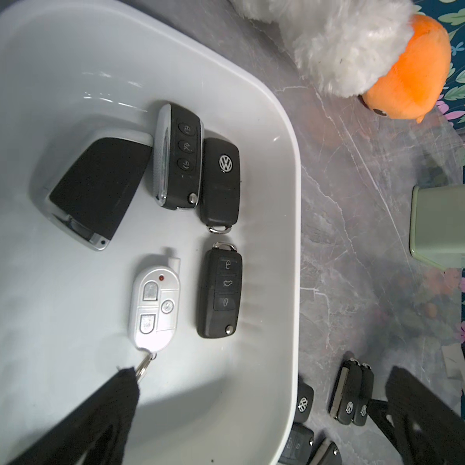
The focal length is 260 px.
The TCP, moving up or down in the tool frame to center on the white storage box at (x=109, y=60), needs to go 4.0 inches up.
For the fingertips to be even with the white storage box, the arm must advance 3.7 inches.
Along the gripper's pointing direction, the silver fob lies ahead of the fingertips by 2.9 inches.
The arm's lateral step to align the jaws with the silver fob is 3.0 inches to the left.
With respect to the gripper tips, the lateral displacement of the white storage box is 3.2 inches to the left.
